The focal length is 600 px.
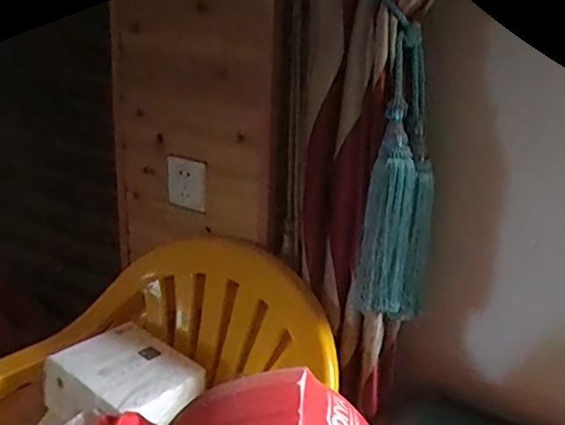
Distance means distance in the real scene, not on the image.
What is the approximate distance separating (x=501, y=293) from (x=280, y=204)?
1.133ft

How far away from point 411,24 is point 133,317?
66.2cm

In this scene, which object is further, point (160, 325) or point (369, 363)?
point (160, 325)

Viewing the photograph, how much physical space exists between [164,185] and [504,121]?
0.480 metres

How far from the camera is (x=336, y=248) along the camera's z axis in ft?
2.578

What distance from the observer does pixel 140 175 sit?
0.885 m

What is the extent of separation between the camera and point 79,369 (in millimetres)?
879

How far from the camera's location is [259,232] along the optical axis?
89.2 centimetres

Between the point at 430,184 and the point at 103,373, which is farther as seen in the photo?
the point at 103,373

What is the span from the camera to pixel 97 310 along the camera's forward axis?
3.224ft

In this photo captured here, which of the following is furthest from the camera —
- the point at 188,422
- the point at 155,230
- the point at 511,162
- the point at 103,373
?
the point at 155,230

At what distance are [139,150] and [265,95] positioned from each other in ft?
0.703

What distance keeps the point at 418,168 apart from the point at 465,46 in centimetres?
15.8

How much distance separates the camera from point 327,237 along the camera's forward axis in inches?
31.36

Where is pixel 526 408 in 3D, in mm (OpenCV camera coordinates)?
(362, 290, 895)

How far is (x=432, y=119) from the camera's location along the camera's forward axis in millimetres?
780

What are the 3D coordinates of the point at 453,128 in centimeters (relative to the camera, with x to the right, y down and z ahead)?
(22.1, -10.9, 78.3)

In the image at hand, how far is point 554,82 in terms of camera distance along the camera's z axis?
758 mm

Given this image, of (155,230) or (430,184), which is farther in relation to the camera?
(155,230)

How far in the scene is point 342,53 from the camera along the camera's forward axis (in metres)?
0.698

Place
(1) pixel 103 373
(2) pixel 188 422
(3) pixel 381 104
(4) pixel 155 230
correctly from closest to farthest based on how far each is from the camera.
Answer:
(2) pixel 188 422 < (3) pixel 381 104 < (1) pixel 103 373 < (4) pixel 155 230

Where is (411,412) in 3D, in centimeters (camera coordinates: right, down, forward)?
(18.2, 28.0, 84.7)

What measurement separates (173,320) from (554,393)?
1.901ft
